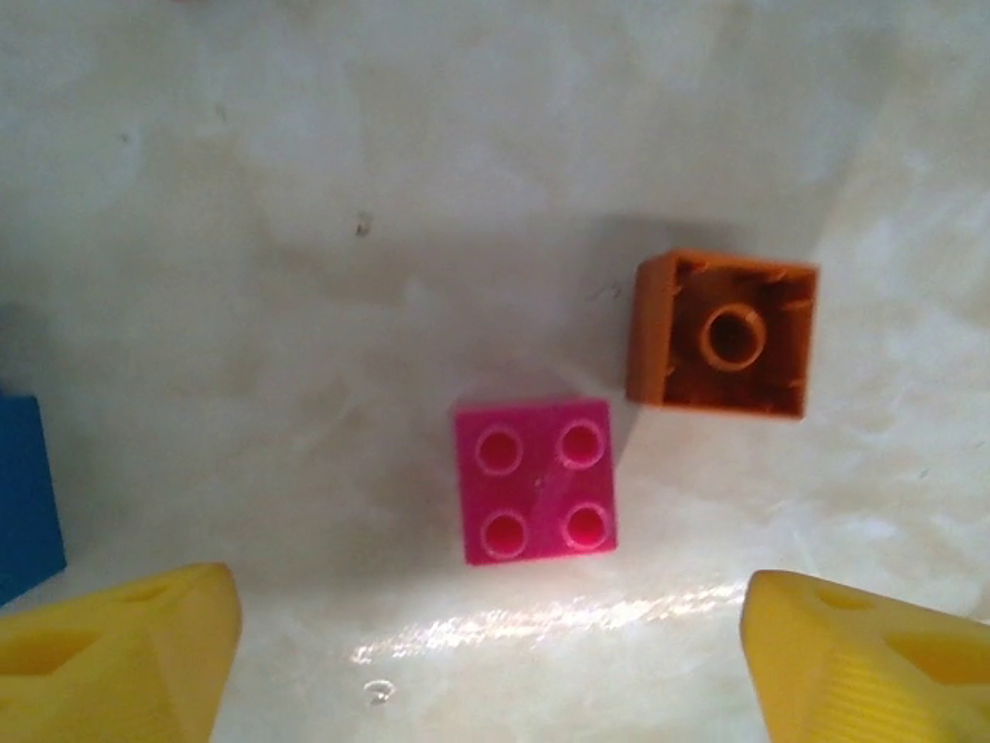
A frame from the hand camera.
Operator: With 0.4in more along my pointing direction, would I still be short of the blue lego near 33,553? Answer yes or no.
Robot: yes
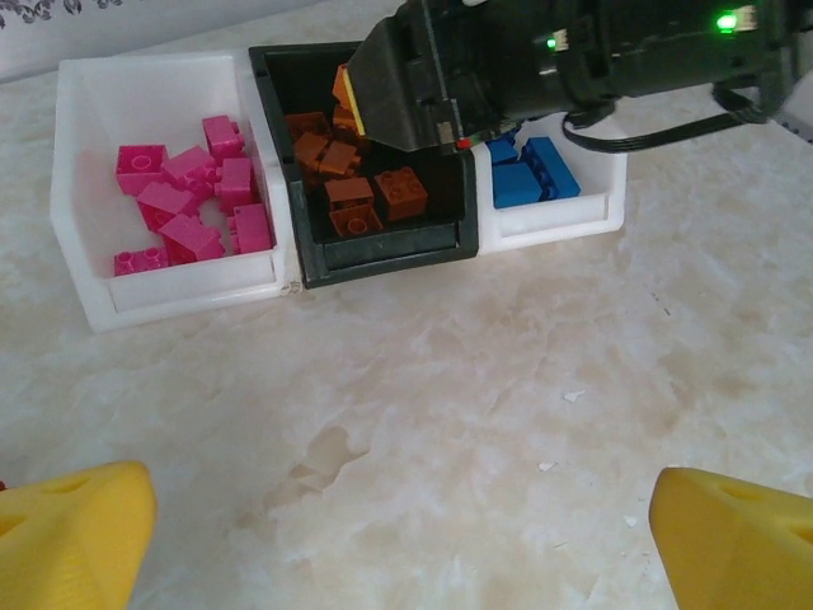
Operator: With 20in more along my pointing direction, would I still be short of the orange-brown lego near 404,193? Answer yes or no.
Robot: no
